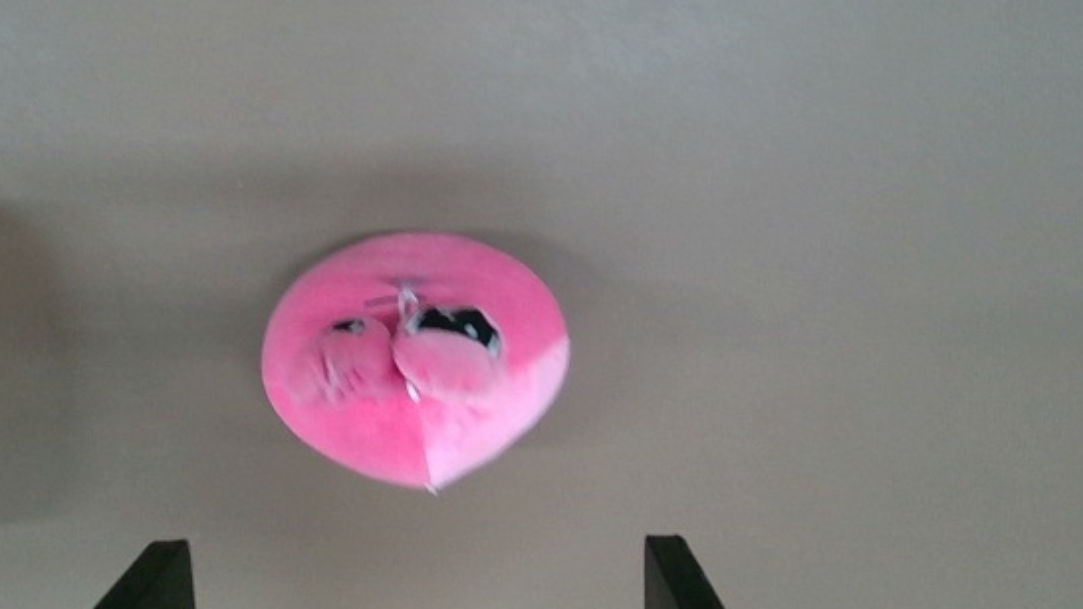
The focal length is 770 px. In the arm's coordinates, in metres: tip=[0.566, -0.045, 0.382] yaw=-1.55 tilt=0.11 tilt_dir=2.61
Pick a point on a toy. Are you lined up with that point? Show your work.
Toy: pixel (417, 360)
Where the gripper would land: (478, 262)
Offset right in the image: about -0.027 m
Offset up in the image: about -0.029 m
Image right, in the arm's axes = (cos(yaw), sin(yaw)) = (cos(-1.55), sin(-1.55)) = (0.021, -1.000)
Image up, in the arm's axes = (-sin(yaw), cos(yaw)) = (1.000, 0.021)
Move = offset right * image right + offset up * image up = -0.027 * (0.021, -1.000) + (-0.029) * (1.000, 0.021) = (-0.030, 0.026) m
Target = tip + move = (0.566, -0.045) + (-0.030, 0.026) = (0.536, -0.019) m
Length of the move = sqrt((-0.030)^2 + 0.026^2) = 0.040 m
Lined up (within 0.02 m)? 0.040 >= 0.02, so no
